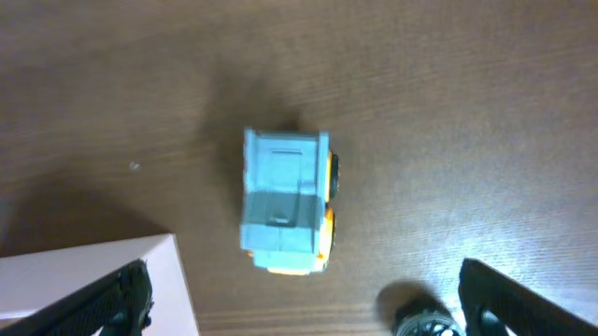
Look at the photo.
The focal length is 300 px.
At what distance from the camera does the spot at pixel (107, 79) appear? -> 0.243 metres
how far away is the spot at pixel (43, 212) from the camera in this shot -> 0.269 metres
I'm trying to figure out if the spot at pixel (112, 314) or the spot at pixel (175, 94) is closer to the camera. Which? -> The spot at pixel (112, 314)
